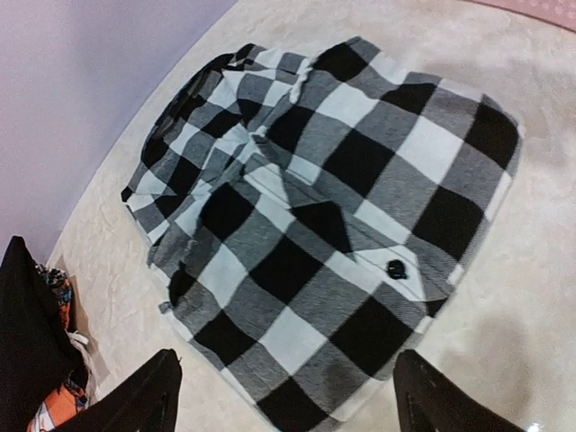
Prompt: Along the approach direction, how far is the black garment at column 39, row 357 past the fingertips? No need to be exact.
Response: around 0.10m

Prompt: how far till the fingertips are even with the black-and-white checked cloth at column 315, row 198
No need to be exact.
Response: around 0.13m

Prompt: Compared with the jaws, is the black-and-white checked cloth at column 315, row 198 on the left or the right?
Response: right

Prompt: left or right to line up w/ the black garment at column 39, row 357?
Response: left

